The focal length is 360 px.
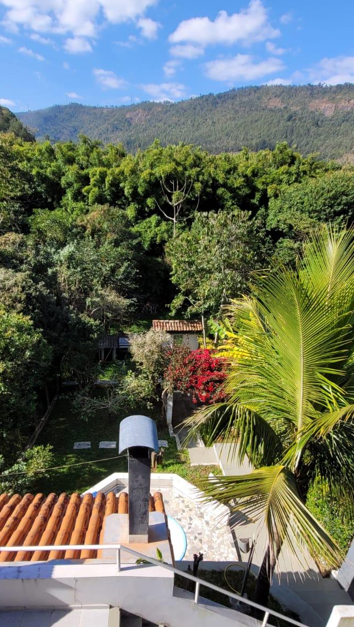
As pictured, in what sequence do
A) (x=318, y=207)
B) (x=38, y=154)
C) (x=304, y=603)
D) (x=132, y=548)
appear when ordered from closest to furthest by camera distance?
(x=132, y=548), (x=304, y=603), (x=318, y=207), (x=38, y=154)

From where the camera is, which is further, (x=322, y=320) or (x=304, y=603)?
(x=304, y=603)

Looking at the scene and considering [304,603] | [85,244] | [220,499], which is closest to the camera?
[220,499]

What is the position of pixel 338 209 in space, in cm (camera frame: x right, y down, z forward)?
(1125, -710, 2703)

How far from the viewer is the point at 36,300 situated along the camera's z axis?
14.6 meters

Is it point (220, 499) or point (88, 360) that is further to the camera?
point (88, 360)

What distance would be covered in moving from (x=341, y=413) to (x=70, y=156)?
35.5 meters

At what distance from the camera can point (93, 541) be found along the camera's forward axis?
4.48 meters

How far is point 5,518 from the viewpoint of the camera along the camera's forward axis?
5.00m

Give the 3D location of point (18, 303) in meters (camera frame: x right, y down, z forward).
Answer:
(-6.16, -0.35, 13.63)

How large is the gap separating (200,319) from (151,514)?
18791 mm

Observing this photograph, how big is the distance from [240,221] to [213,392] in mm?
10957

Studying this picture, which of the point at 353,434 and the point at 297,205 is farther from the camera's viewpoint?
the point at 297,205

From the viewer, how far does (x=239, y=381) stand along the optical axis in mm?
4521

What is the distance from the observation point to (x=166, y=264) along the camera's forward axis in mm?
27702

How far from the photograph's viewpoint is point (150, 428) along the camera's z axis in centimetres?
405

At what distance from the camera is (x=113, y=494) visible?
5.99 meters

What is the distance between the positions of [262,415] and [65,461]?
28.6 feet

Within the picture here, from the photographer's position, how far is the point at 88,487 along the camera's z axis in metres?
9.64

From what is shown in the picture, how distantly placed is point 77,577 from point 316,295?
390cm

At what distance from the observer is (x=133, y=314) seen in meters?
24.3

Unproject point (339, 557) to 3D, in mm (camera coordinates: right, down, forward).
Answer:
(1362, 2046, 2868)

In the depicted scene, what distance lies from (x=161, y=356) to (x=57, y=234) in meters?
14.4
